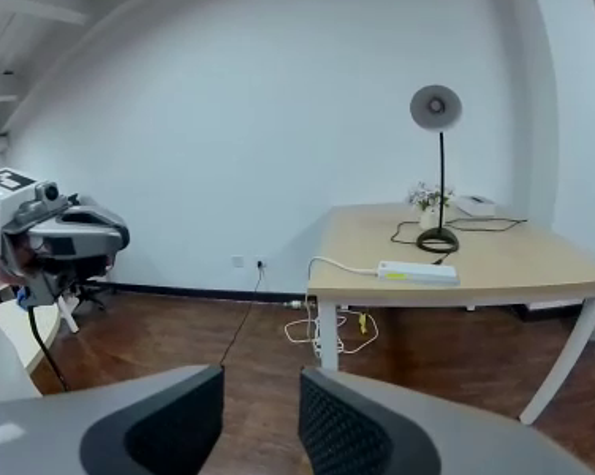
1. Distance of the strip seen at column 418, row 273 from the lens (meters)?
0.59 metres
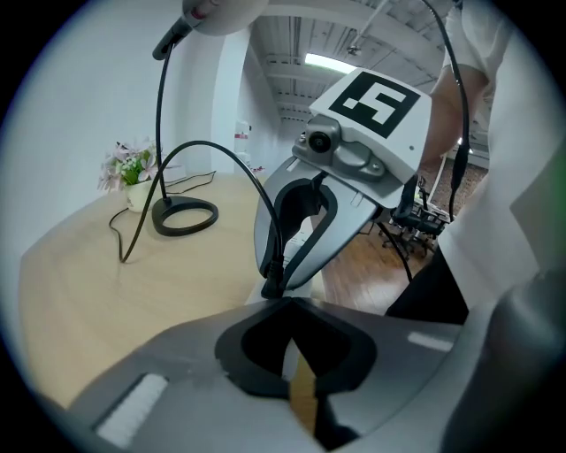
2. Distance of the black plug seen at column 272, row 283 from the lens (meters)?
0.12 metres
